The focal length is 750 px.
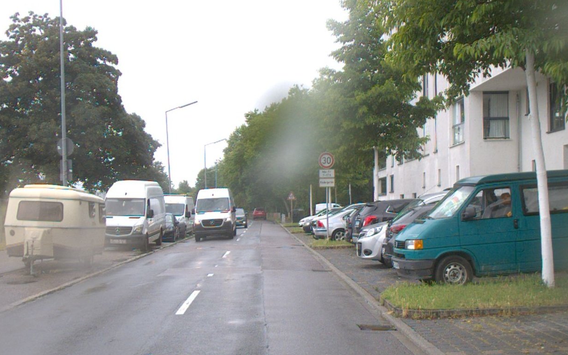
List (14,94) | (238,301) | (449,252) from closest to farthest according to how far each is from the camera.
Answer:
(238,301) < (449,252) < (14,94)

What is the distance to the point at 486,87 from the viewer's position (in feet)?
119

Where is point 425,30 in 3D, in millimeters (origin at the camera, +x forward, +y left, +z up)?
(11461, -2144, 2123)

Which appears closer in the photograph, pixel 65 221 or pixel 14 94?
pixel 65 221

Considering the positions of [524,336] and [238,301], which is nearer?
[524,336]

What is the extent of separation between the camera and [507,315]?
32.5 ft

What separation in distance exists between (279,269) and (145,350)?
33.0ft

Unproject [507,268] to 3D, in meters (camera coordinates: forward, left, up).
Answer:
(12.90, -3.85, -1.49)

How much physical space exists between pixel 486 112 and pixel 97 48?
122 feet

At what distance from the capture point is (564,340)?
785 cm

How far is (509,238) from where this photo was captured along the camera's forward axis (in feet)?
42.1

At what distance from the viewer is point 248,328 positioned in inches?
361

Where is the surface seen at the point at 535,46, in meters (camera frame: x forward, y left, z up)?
(9.96, -3.32, 1.65)

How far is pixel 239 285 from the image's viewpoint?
14361 mm

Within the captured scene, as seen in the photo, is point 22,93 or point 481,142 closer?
point 481,142

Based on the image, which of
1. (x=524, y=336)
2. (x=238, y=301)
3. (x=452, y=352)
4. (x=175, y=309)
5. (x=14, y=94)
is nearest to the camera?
(x=452, y=352)

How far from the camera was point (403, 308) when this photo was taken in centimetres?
1048

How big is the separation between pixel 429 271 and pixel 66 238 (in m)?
10.4

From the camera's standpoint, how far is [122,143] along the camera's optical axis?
6103cm

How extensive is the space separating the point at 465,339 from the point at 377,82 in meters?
20.8

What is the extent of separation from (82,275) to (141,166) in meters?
52.3

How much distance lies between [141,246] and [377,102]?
10.6 meters

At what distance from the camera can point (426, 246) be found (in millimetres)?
12809
